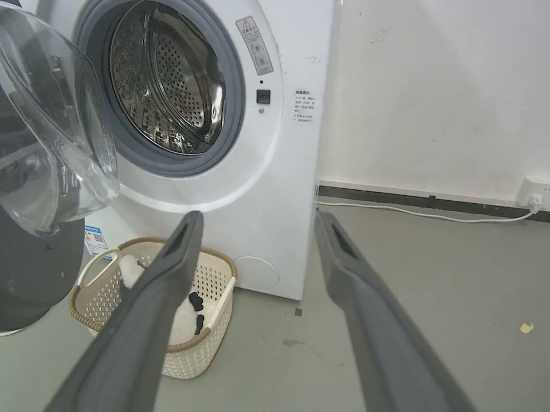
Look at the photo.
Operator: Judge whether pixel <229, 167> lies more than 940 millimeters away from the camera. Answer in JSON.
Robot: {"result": false}
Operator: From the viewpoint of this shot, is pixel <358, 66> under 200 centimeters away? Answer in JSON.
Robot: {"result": true}
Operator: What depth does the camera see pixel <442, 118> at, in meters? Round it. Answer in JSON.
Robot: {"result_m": 0.89}
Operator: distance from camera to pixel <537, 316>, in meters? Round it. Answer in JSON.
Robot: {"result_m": 0.69}
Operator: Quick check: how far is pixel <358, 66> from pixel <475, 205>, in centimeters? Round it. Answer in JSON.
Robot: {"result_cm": 62}
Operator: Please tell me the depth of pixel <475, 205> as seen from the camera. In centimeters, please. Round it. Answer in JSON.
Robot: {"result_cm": 101}
